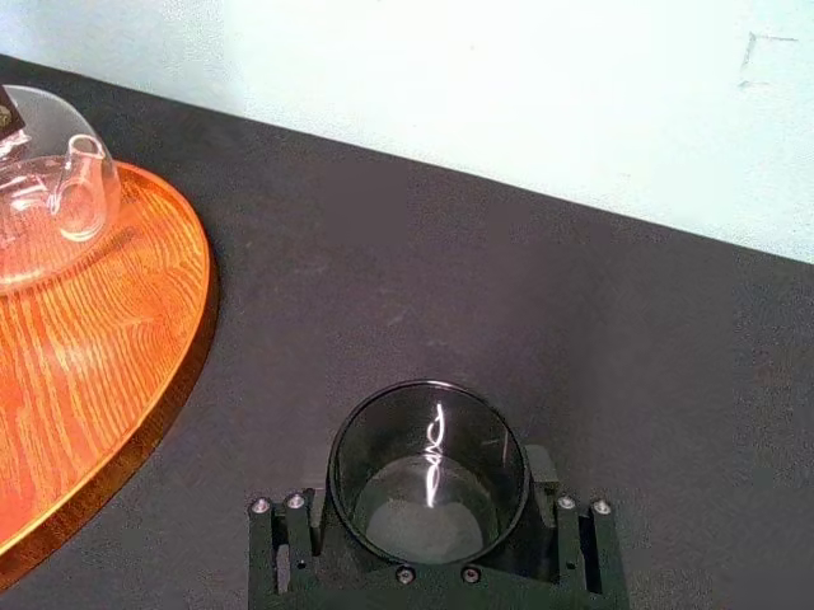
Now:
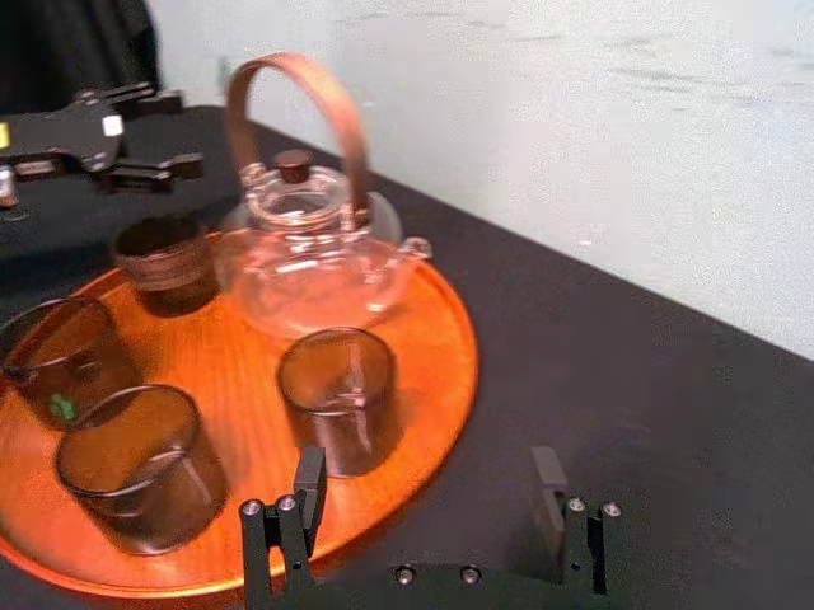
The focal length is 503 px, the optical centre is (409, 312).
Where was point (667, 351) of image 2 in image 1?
[430, 220]
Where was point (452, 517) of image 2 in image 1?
[189, 458]
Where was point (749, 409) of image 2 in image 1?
[509, 262]
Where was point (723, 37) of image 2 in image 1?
out of view
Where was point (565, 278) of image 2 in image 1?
[324, 165]
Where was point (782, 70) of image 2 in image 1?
out of view
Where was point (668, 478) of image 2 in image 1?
[429, 351]
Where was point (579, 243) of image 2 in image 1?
[337, 123]
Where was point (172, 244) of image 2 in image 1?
out of view
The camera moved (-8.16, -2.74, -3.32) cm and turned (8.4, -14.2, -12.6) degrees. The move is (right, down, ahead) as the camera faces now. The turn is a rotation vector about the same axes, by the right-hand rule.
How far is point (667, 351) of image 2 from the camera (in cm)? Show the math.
Match in image 1: (430, 220)
Lens distortion: small
Corrected for the turn = (430, 220) rotated by (-8.4, 14.2, 12.6) degrees = (569, 313)
Disparity in x = 569 - 667 = -98 px
Pixels from centre = 569 - 409 = 160 px
Depth = (focal length * move right - pixels from centre * move ahead) / disparity = (503 * (-8.16) - 160 * (-3.32)) / (-98) = (-4104.48 - (-531.2)) / (-98) = -3573.28 / (-98) = 36.5 cm
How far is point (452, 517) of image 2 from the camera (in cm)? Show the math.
Match in image 1: (189, 458)
Lens distortion: small
Corrected for the turn = (189, 458) rotated by (-8.4, 14.2, 12.6) degrees = (286, 489)
Disparity in x = 286 - 452 = -166 px
Pixels from centre = 286 - 409 = -123 px
Depth = (focal length * move right - pixels from centre * move ahead) / disparity = (503 * (-8.16) - (-123) * (-3.32)) / (-166) = (-4104.48 - 408.36) / (-166) = -4512.84 / (-166) = 27.2 cm
